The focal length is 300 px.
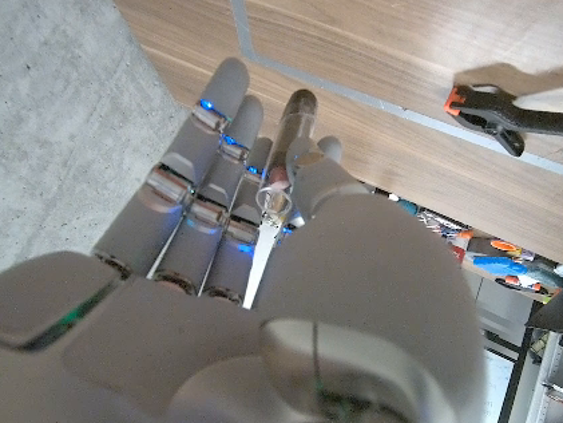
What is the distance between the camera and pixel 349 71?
37.9 cm

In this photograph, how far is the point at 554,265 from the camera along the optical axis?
33.93 inches

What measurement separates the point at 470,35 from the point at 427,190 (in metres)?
0.32

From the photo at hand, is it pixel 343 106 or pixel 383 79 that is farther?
pixel 343 106

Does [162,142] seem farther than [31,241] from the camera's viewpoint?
Yes

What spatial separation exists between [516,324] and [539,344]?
0.577 ft

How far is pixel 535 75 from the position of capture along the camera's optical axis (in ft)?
0.94

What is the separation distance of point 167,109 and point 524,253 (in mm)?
1027

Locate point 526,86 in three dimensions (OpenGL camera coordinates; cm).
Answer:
(23.6, 11.1, -29.8)

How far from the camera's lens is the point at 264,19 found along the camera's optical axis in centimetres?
36.3

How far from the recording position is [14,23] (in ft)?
1.16

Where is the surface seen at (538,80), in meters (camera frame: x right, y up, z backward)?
(0.239, 0.112, -0.289)

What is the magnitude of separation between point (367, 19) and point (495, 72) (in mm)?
133

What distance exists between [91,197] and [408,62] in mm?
563

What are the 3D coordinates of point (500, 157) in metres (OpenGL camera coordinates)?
(0.288, 0.065, -0.401)

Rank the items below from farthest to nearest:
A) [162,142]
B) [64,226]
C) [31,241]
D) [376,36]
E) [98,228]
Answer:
[162,142]
[98,228]
[64,226]
[31,241]
[376,36]

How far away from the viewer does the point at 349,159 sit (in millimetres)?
587

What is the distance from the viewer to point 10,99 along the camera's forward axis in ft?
1.23

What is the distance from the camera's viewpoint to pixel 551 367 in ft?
6.38

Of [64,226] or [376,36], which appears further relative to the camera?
[64,226]

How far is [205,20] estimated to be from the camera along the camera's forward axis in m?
0.41

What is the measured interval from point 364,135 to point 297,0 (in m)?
0.22

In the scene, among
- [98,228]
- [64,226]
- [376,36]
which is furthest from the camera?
[98,228]
